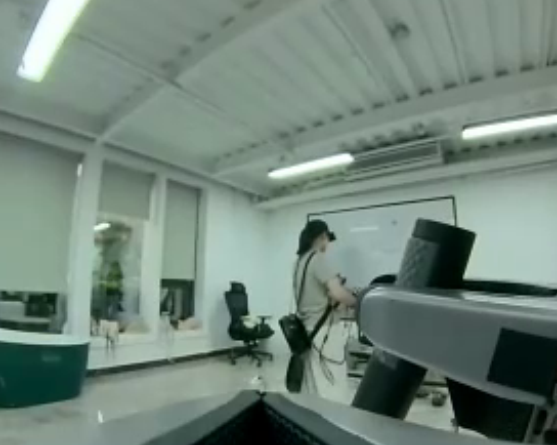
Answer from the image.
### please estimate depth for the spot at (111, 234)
334.8cm

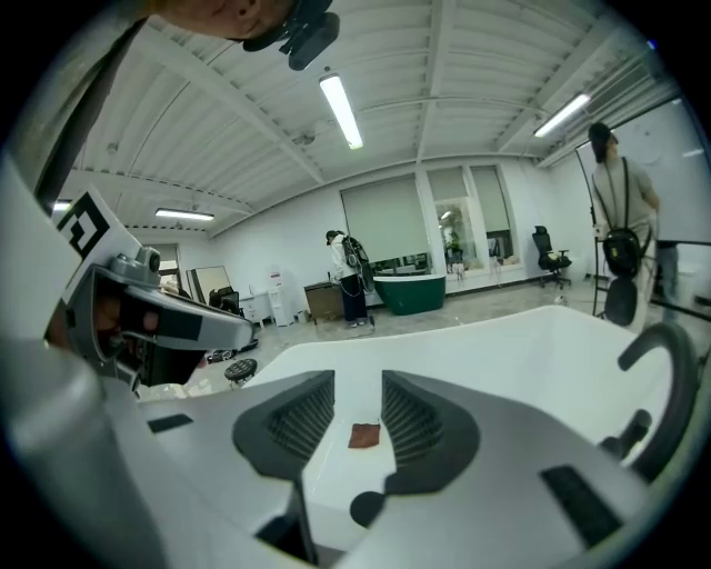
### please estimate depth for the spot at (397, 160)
255.4cm

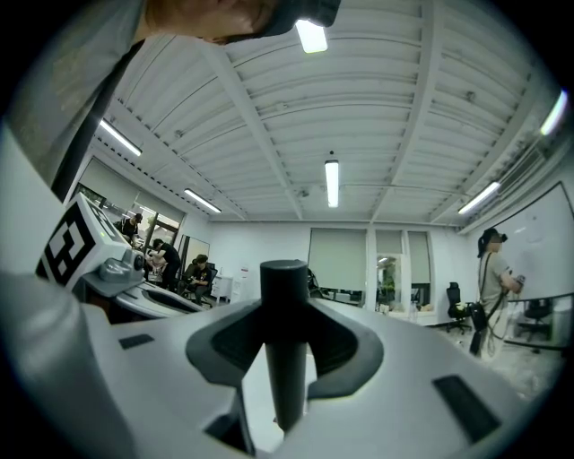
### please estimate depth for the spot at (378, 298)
270.0cm

